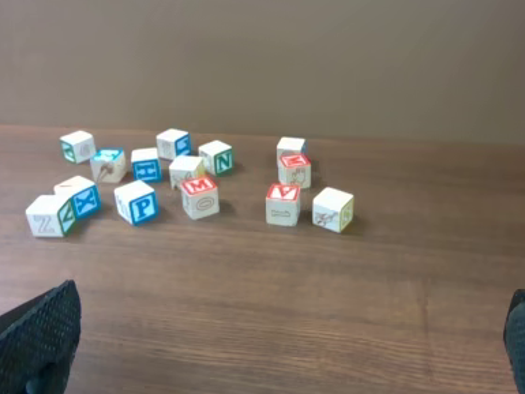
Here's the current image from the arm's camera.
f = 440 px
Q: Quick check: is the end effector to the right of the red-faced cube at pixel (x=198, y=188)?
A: yes
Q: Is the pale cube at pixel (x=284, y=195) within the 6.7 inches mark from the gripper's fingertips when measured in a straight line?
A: no
